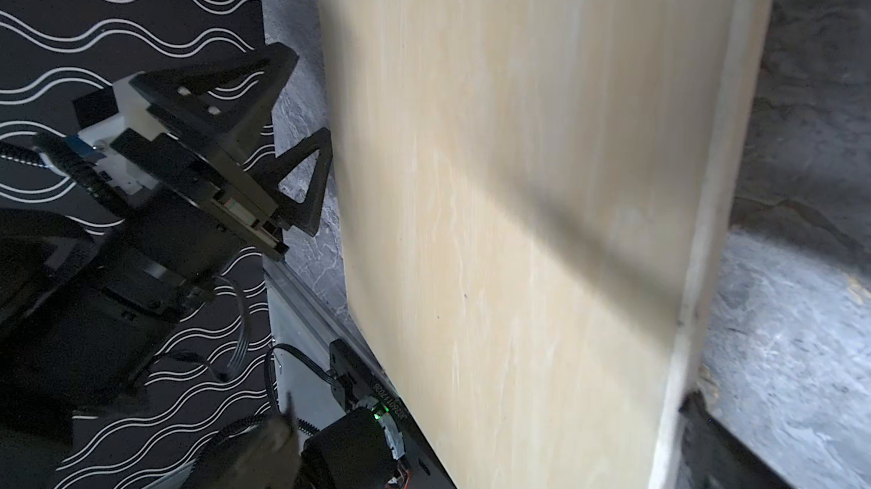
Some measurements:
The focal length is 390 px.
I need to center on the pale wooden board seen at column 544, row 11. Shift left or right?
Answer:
Right
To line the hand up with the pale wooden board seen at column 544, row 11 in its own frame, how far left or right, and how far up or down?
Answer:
1.5 centimeters to the right, 8.6 centimeters up
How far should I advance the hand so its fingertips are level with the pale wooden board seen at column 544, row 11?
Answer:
6.7 centimeters
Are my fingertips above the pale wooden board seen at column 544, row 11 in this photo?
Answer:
No
